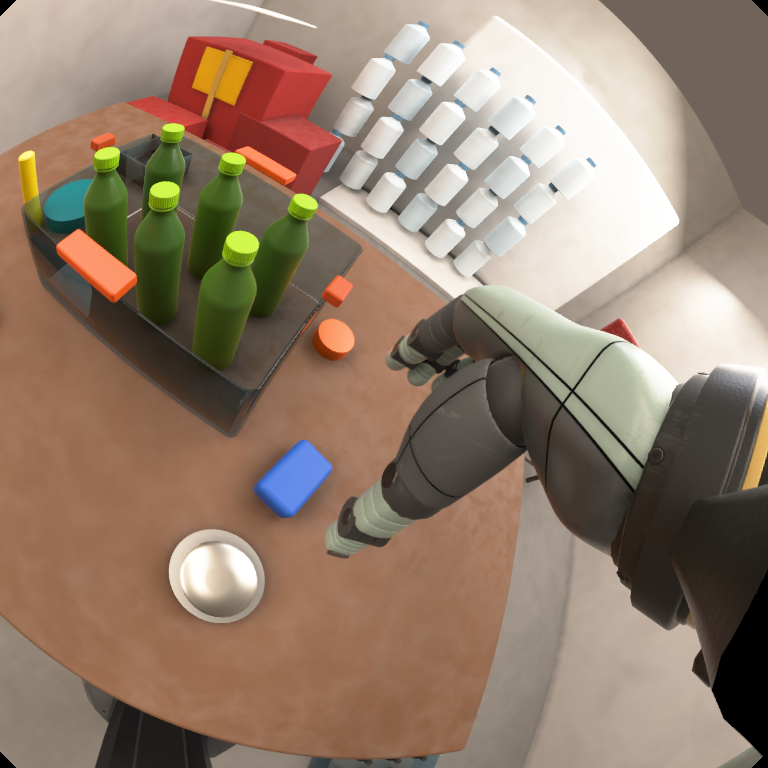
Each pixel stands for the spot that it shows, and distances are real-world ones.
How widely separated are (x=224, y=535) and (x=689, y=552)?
0.345 metres

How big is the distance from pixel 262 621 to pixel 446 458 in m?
0.310

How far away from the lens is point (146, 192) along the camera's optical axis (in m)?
0.273

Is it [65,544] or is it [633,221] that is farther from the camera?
[633,221]

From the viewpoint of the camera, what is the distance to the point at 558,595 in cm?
170.1

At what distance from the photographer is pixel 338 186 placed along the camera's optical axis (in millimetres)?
2202

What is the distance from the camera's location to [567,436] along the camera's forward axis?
6.3 cm

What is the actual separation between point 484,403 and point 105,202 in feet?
1.247

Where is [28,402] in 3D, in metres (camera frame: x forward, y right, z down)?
(0.192, -0.387, 0.020)

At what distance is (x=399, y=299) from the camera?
600 mm

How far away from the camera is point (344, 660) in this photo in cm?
27.2

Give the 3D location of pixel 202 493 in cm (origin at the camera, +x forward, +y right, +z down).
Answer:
(28.4, -18.9, 11.4)

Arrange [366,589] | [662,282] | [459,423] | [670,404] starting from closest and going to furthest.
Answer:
[670,404]
[459,423]
[366,589]
[662,282]

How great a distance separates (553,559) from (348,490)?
86.93 inches

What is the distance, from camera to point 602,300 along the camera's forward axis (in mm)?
3090

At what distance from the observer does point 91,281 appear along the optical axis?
162 millimetres

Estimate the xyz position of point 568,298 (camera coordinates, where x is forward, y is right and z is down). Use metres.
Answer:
(2.641, 1.764, -0.818)

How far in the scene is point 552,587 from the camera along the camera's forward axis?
170.0 centimetres

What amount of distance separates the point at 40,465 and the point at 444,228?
2.552m

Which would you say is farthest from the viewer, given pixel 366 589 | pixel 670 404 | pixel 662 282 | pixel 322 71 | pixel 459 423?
pixel 662 282

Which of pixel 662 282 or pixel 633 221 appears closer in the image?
pixel 633 221

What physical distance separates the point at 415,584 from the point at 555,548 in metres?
2.140
